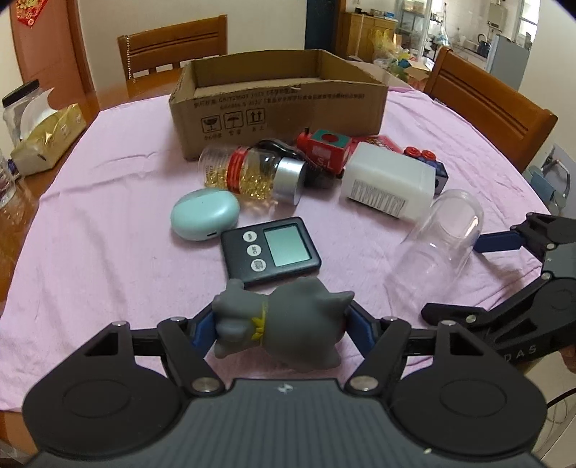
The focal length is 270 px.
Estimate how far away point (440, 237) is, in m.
0.17
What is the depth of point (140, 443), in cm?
3.6
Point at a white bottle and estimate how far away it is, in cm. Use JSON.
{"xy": [389, 180], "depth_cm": 21.9}
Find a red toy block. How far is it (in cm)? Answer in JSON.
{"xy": [328, 148], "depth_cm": 23.2}
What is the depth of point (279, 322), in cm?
12.8
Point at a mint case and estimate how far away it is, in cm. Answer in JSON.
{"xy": [203, 214], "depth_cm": 20.6}
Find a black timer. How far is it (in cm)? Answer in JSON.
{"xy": [274, 250], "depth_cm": 20.2}
